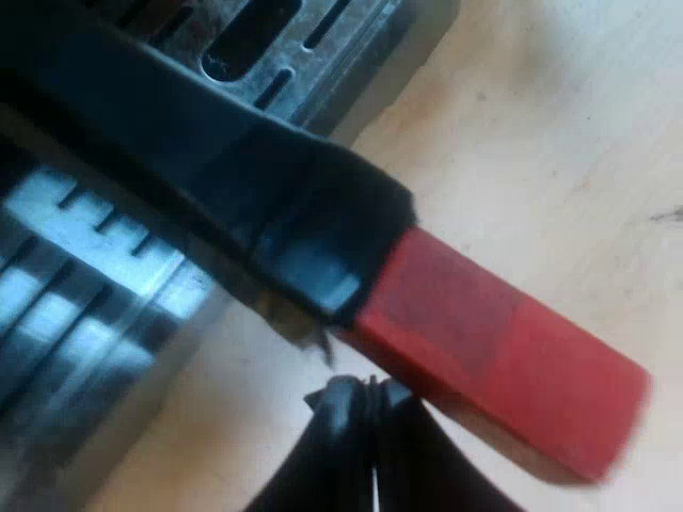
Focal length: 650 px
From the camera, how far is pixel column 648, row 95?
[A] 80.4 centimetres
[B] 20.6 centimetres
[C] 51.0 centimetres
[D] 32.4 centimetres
D
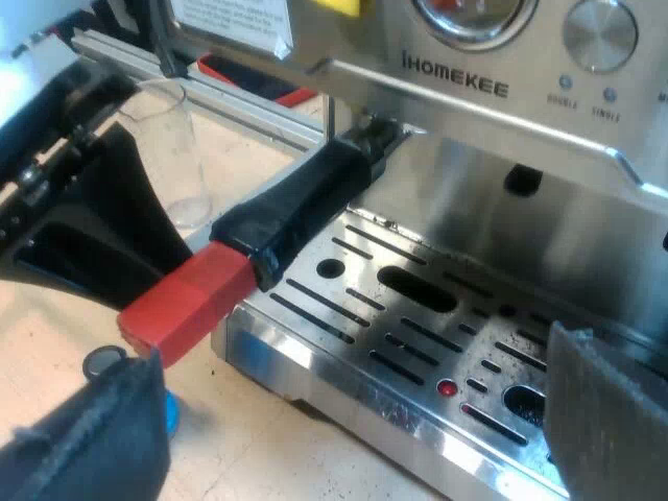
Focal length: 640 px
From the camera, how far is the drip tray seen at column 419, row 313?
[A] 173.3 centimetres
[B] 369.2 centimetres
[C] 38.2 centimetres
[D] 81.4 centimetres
C
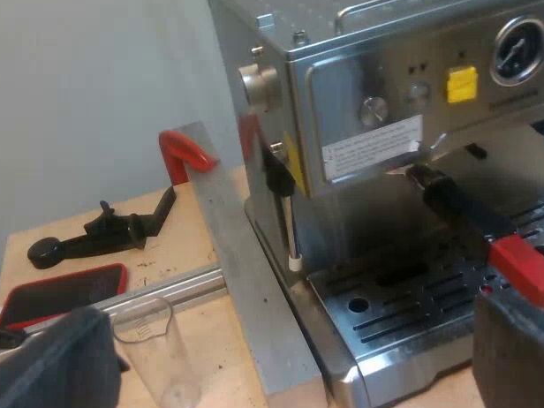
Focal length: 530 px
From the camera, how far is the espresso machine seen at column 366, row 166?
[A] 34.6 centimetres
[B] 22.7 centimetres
A
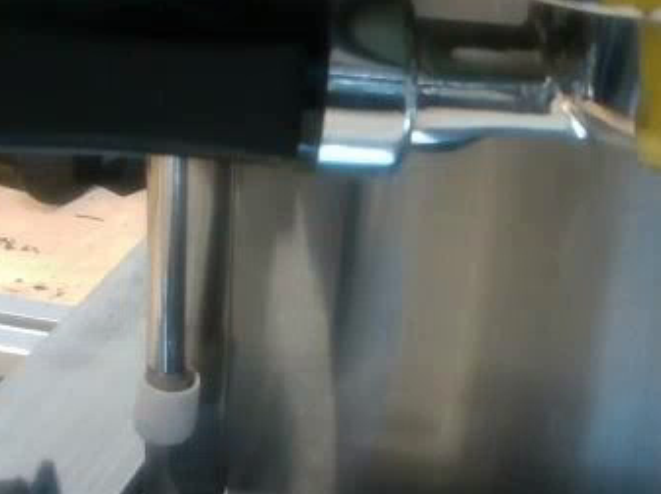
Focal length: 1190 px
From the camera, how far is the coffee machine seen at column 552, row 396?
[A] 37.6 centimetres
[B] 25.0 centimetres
B
